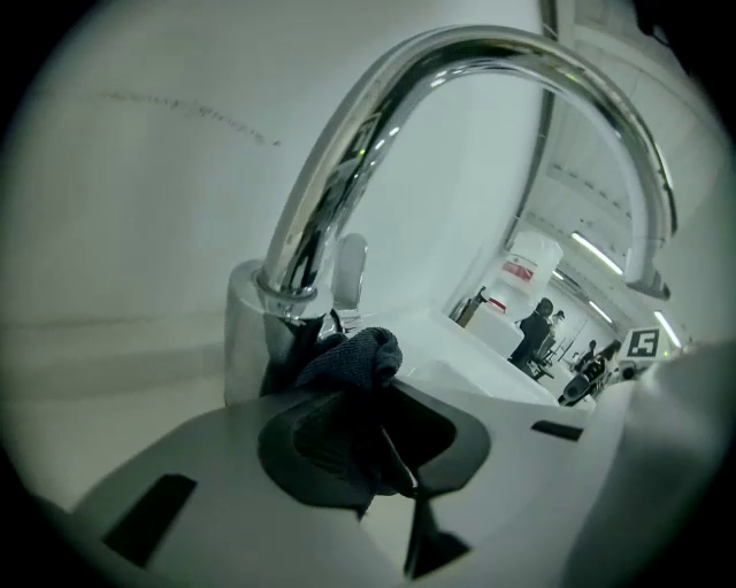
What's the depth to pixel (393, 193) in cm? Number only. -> 17.8
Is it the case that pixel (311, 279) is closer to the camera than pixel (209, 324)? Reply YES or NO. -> YES
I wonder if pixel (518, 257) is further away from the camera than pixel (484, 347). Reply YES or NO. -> YES
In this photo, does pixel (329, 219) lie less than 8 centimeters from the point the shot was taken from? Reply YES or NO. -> YES
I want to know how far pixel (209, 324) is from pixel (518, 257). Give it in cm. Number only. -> 109.9
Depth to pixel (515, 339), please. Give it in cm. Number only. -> 68.5
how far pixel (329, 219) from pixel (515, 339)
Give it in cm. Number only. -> 100.3
